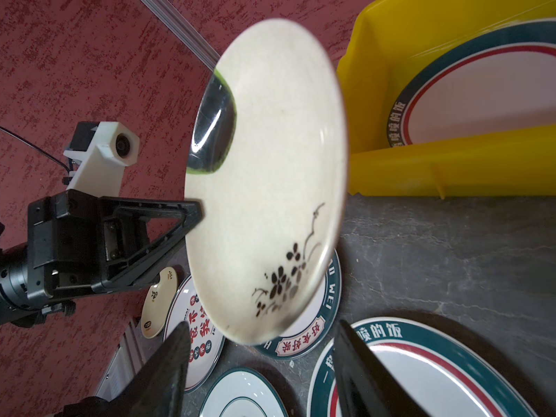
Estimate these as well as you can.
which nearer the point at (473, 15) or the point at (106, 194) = The point at (106, 194).
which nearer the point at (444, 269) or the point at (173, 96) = The point at (444, 269).
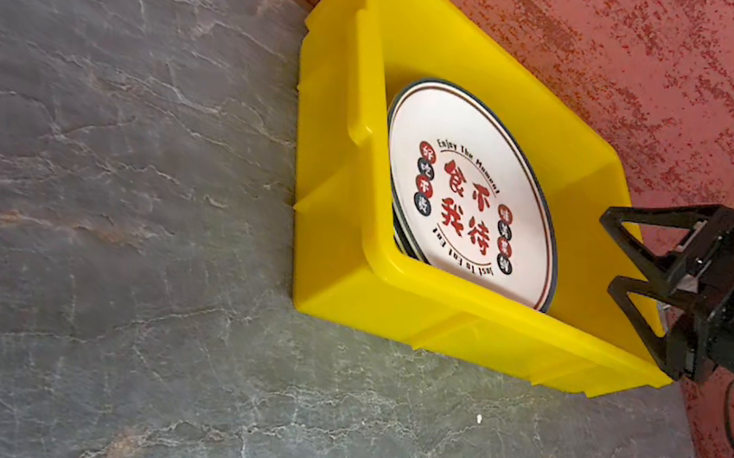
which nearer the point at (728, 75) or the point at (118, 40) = The point at (118, 40).
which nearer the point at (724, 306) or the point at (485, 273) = The point at (724, 306).
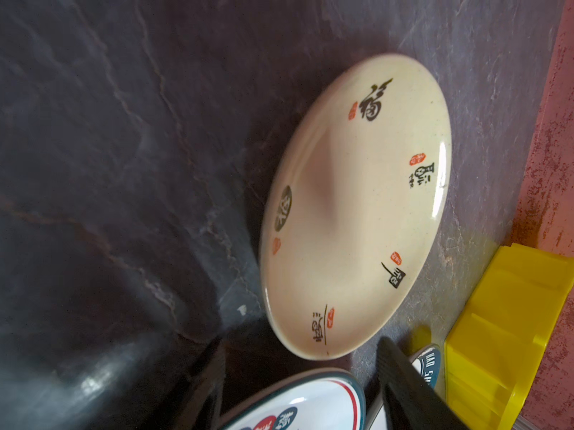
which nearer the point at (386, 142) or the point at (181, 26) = The point at (181, 26).
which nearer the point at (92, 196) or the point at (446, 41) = The point at (92, 196).
